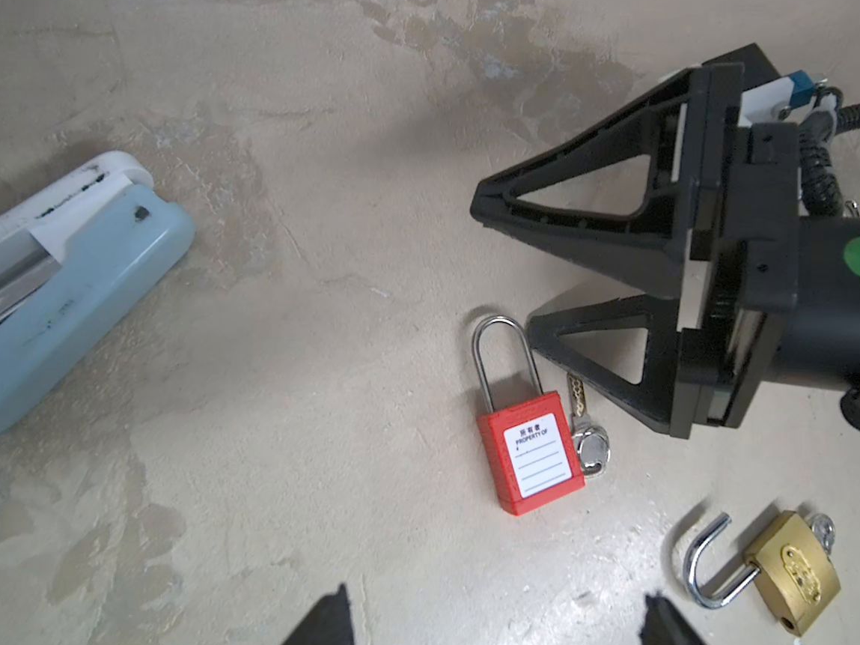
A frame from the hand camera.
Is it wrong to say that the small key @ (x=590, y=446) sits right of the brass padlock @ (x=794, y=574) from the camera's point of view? Yes.
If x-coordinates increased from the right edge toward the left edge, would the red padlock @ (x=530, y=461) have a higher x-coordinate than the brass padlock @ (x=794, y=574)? Yes.
